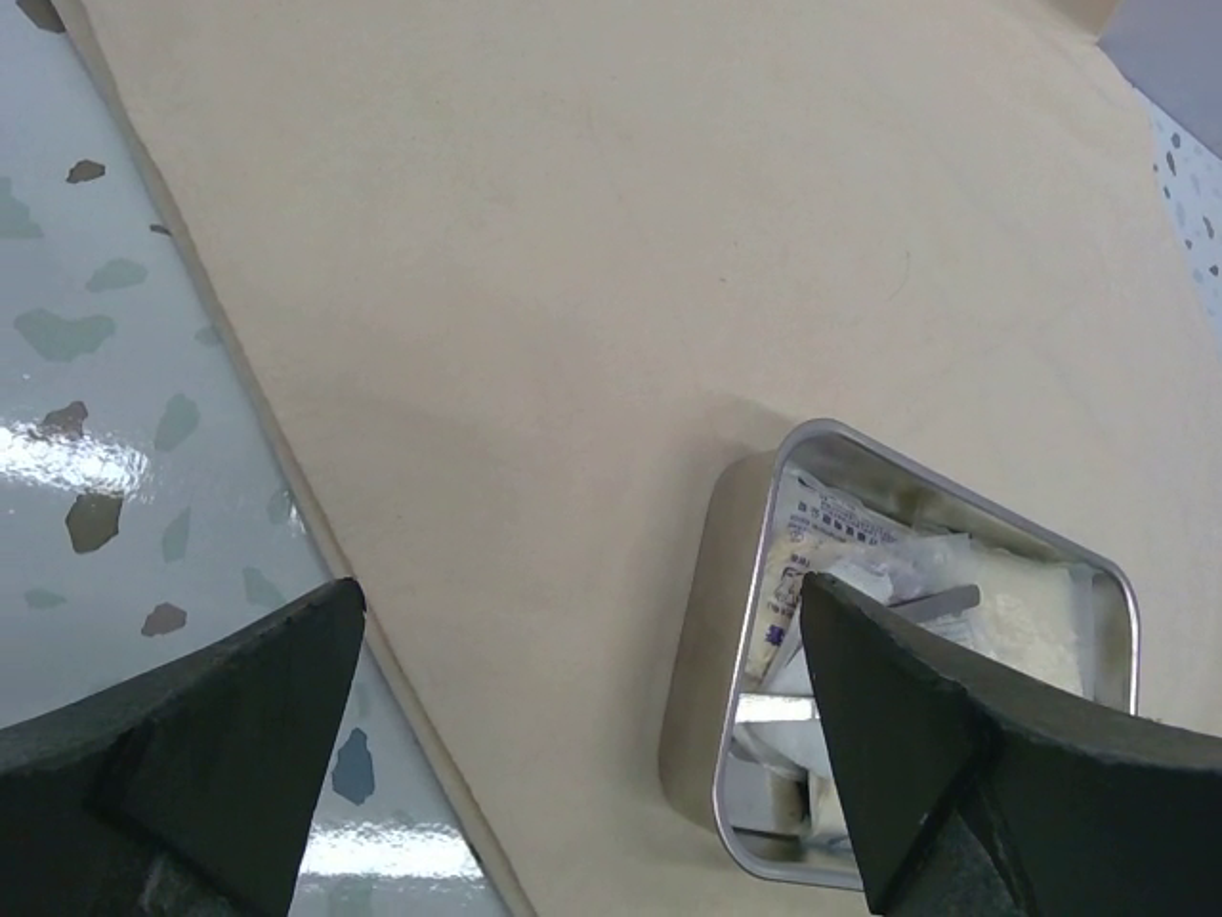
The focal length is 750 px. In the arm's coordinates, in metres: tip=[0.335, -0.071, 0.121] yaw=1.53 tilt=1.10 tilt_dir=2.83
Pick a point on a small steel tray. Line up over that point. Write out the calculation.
Small steel tray: at (829, 449)
Where the gripper would land: (439, 595)
Gap right in the picture ≈ 0.148 m
Gap up in the picture ≈ 0.058 m
Picture right, in the arm's axes = (cos(yaw), sin(yaw)) = (cos(1.53), sin(1.53)) = (0.041, 0.999)
Picture up, in the arm's axes = (-sin(yaw), cos(yaw)) = (-0.999, 0.041)
Move = gap right · picture right + gap up · picture up = 0.148 · (0.041, 0.999) + 0.058 · (-0.999, 0.041) = (-0.052, 0.150) m
New position = tip + move = (0.335, -0.071) + (-0.052, 0.150) = (0.283, 0.079) m
Distance to move = √((-0.052)² + 0.150²) = 0.159 m
Already lined up (within 0.02 m)? 0.159 ≥ 0.02, so no
